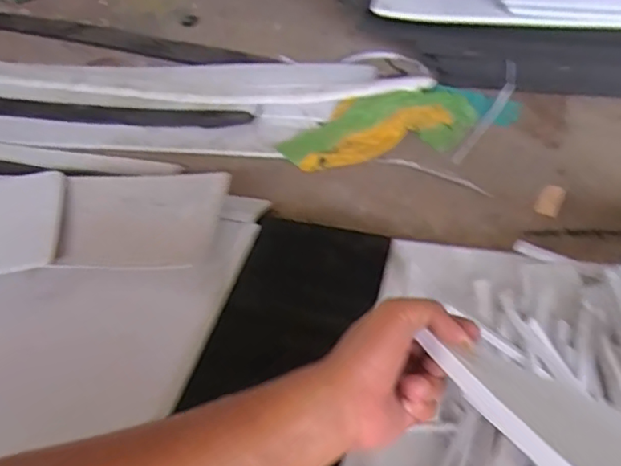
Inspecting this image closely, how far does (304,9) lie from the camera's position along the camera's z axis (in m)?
1.48

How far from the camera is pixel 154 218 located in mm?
955

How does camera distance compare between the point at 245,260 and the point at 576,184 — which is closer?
the point at 245,260

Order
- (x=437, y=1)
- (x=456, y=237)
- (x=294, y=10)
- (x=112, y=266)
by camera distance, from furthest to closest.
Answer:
(x=294, y=10) → (x=437, y=1) → (x=456, y=237) → (x=112, y=266)

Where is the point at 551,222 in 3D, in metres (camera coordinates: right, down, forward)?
(0.425, -0.019, 1.007)

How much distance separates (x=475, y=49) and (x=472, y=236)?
1.382ft

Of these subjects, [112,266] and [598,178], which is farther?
[598,178]

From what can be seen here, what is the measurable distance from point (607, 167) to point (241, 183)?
2.283ft

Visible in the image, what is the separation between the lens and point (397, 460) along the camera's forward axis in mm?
678

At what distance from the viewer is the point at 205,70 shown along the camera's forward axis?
1.31 metres

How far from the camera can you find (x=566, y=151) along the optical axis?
111.9 centimetres

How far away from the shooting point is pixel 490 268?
832 millimetres

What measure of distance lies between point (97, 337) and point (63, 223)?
9.46 inches

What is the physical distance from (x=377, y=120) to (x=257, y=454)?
908 millimetres

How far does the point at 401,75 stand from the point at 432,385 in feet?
3.16

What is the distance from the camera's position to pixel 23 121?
126.3 centimetres

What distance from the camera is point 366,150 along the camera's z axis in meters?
1.14

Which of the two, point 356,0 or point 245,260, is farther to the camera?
point 356,0

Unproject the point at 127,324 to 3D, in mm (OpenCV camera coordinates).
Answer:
(-269, 135, 839)

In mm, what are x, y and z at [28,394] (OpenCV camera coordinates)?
(-382, 219, 774)

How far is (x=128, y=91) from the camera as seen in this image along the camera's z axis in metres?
1.27

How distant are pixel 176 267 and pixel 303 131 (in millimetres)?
440

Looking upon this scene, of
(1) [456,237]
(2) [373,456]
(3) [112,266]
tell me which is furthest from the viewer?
(1) [456,237]
